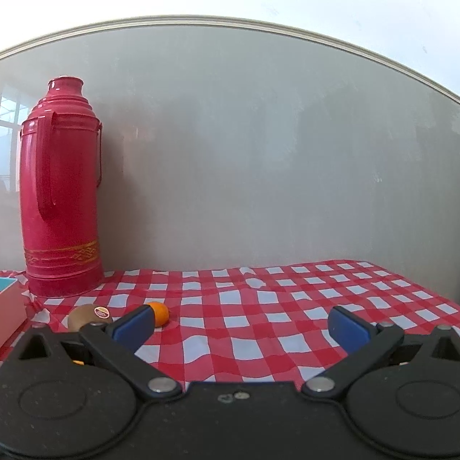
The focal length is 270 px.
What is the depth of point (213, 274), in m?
0.512
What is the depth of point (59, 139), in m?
0.308
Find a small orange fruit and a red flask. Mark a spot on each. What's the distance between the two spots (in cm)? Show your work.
Small orange fruit: at (162, 309), depth ≈ 31.6 cm
Red flask: at (60, 166), depth ≈ 32.2 cm
Difference across the image ≈ 26.2 cm
Depth difference = 32.2 - 31.6 = 0.6 cm
Straight-line distance = sqrt(difference across the image^2 + depth difference^2) = sqrt(26.2^2 + 0.6^2) = 26.2 cm
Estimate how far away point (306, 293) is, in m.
0.436
